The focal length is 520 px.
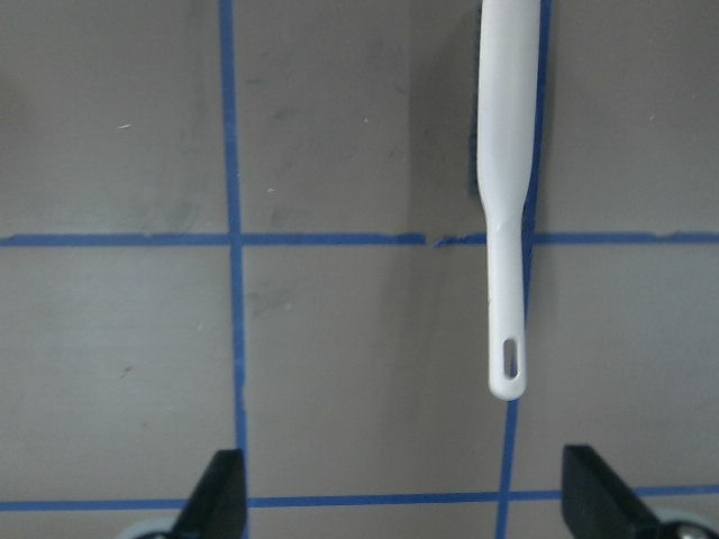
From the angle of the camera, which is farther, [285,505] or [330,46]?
[285,505]

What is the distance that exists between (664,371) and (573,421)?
91mm

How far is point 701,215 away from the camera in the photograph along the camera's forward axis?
42.8cm

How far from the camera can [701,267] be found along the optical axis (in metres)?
0.44

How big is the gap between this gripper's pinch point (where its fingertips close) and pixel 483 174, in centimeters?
25.1

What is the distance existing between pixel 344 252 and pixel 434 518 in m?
0.27

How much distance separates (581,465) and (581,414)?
369 mm

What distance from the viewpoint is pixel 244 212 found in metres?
0.41

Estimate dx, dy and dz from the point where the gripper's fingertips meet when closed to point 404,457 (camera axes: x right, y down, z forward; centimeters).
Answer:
(2.7, 10.9, 30.7)

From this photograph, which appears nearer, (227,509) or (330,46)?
(227,509)

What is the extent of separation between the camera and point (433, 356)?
44.7 cm

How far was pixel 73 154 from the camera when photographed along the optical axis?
1.298 ft

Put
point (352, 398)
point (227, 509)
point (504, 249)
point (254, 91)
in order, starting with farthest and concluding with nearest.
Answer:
point (352, 398)
point (254, 91)
point (504, 249)
point (227, 509)

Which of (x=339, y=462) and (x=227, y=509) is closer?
(x=227, y=509)

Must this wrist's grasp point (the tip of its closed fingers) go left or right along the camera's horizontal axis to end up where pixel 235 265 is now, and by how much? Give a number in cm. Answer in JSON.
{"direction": "left", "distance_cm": 11.3}

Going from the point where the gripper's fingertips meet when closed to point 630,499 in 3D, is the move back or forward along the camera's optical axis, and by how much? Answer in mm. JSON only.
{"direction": "back", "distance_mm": 46}

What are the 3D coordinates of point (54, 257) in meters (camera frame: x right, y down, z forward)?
(-0.243, -0.011, 0.413)

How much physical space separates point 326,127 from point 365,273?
0.12 m

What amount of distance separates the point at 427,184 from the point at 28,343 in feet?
1.15

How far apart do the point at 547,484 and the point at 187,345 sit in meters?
0.35

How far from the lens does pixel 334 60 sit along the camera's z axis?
1.277ft

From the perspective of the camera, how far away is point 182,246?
1.362 ft

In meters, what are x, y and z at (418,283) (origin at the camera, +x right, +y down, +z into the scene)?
(0.048, 0.010, 0.432)

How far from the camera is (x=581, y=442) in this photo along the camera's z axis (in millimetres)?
471

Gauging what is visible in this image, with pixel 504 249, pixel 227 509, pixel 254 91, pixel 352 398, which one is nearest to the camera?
pixel 227 509

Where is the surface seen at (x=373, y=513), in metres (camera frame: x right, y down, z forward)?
(0.012, 0.223, 0.479)

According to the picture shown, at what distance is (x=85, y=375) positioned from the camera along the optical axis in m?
0.44
